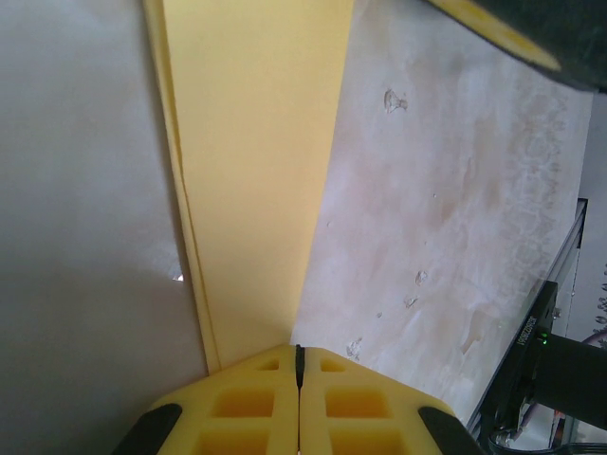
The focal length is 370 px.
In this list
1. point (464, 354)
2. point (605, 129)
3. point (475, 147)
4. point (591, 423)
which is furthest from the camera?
point (605, 129)

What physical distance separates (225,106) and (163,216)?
24mm

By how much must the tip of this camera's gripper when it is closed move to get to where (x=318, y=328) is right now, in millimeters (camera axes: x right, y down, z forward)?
(5, -7, 11)

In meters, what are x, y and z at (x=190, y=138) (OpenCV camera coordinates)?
(-0.019, -0.016, 0.066)

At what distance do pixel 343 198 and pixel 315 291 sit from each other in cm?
2.7

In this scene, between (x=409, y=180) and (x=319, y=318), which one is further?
(x=409, y=180)

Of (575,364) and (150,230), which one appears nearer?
(150,230)

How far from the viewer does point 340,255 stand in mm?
106

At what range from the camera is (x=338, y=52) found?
0.298ft

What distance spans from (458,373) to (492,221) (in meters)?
0.089

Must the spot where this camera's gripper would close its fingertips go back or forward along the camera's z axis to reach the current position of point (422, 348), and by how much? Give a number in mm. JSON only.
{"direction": "forward", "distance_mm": 70}

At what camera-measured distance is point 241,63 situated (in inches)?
2.81

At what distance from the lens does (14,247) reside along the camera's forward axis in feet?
0.164

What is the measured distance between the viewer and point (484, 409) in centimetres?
26.9

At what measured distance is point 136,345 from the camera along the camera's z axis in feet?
0.214

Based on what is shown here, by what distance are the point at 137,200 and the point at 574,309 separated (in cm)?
71.6

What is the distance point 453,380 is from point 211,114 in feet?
0.662

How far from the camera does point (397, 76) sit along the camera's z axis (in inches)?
4.44

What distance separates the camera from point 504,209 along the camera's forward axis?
8.75 inches

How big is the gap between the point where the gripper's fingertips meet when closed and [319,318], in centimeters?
1.5

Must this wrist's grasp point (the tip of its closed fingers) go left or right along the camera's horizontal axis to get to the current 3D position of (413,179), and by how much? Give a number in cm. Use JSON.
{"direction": "right", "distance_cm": 4.0}

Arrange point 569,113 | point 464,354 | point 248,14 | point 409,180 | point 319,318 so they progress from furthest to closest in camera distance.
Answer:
point 569,113, point 464,354, point 409,180, point 319,318, point 248,14

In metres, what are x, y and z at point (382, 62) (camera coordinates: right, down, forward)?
(0.024, -0.048, 0.106)

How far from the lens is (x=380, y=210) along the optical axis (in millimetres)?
118

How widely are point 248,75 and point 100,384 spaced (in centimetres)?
6.2

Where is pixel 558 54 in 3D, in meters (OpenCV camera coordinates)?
(0.045, -0.030, 0.063)
